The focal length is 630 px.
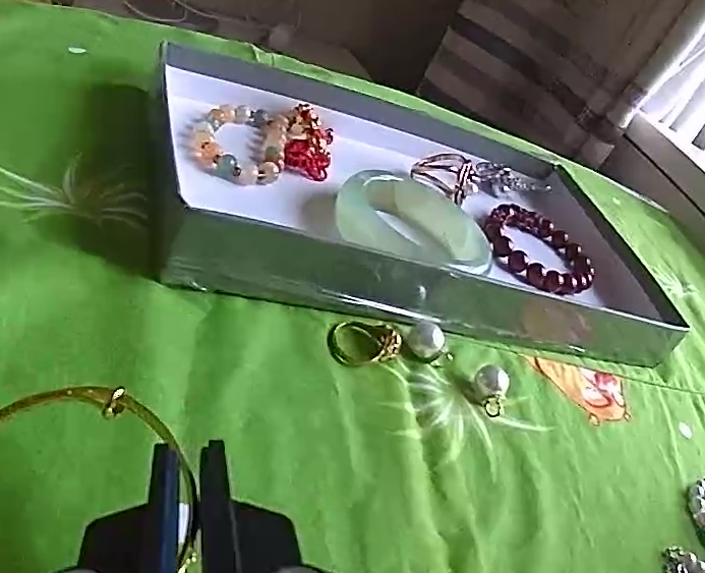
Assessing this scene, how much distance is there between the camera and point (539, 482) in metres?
0.219

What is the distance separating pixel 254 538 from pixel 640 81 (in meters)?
0.765

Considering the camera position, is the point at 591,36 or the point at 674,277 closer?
the point at 674,277

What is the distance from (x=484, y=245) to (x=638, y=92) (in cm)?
54.7

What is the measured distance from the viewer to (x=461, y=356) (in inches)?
10.08

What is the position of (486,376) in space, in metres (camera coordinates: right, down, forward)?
(0.053, 0.033, 0.238)

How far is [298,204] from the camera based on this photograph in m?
0.286

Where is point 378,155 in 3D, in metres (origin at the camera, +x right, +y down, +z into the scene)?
(0.018, -0.079, 0.376)

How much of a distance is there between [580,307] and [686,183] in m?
0.527

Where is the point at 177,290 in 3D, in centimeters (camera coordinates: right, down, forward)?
(-6.0, 0.1, 20.9)

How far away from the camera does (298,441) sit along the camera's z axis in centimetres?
18.4

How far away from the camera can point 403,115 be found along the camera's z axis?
384 mm

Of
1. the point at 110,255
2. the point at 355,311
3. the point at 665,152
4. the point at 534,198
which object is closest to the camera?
the point at 110,255

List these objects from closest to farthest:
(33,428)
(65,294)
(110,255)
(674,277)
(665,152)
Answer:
1. (33,428)
2. (65,294)
3. (110,255)
4. (674,277)
5. (665,152)

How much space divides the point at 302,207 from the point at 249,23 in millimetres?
855

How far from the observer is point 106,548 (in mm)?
83

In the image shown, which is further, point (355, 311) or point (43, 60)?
point (43, 60)

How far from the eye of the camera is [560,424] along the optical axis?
251mm

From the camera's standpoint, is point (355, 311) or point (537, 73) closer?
point (355, 311)

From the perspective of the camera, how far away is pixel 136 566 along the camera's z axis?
78 mm

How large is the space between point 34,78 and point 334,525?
0.872 ft

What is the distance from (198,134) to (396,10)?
982mm

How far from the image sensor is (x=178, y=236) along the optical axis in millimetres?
195
